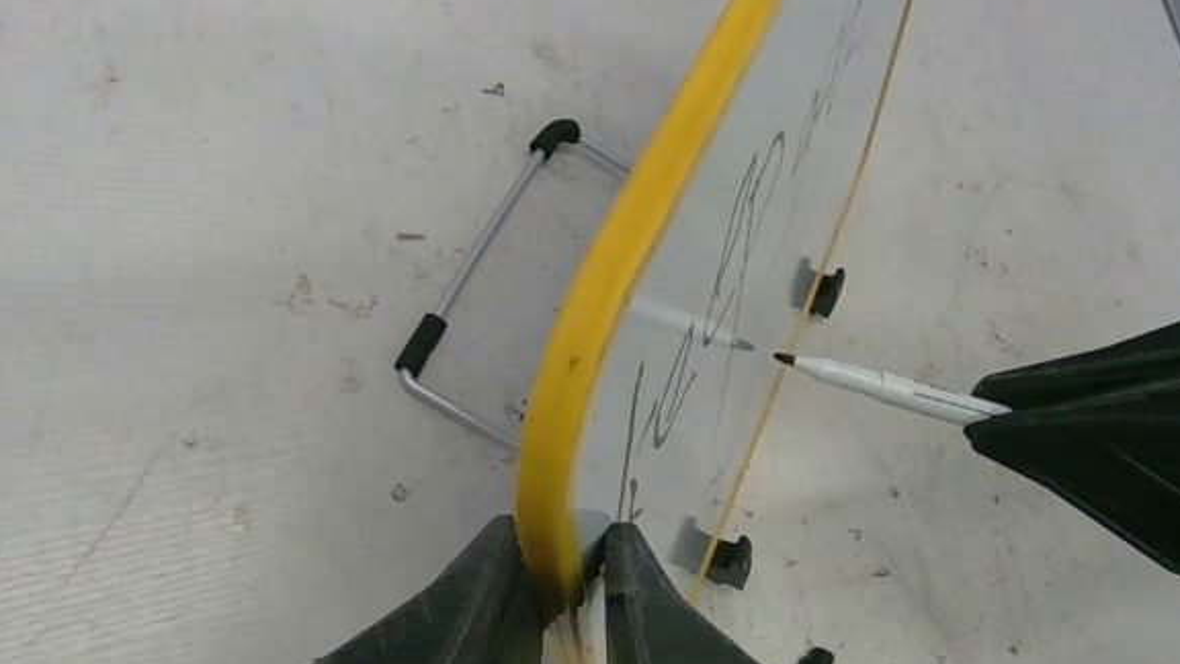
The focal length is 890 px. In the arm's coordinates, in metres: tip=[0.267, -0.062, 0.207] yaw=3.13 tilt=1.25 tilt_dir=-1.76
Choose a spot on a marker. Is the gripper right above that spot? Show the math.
Marker: at (955, 406)
Where the gripper would land: (330, 637)
Error right in the image ≈ 0.166 m
Error up in the image ≈ 0.071 m
Image right, in the arm's axes = (cos(yaw), sin(yaw)) = (cos(3.13), sin(3.13)) = (-1.000, 0.012)
Image up, in the arm's axes = (-sin(yaw), cos(yaw)) = (-0.012, -1.000)
Move = error right × image right + error up × image up = 0.166 × (-1.000, 0.012) + 0.071 × (-0.012, -1.000) = (-0.167, -0.069) m
New position = tip + move = (0.267, -0.062) + (-0.167, -0.069) = (0.100, -0.131) m
Distance to move = √((-0.167)² + (-0.069)²) = 0.181 m
Lined up (within 0.02 m)? 0.181 ≥ 0.02, so no
